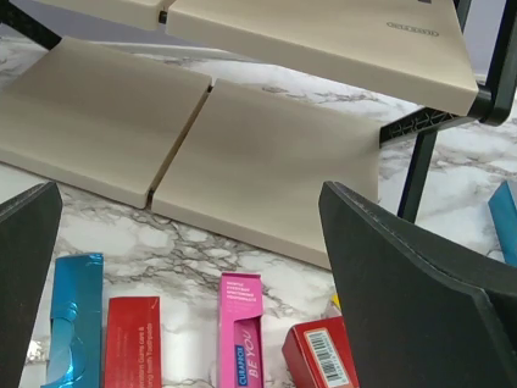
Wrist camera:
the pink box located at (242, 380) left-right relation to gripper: right
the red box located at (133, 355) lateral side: left
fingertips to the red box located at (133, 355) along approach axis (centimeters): 1.5
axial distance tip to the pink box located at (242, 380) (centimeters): 0.5
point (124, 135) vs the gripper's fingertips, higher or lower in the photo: higher
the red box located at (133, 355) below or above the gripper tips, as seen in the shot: below
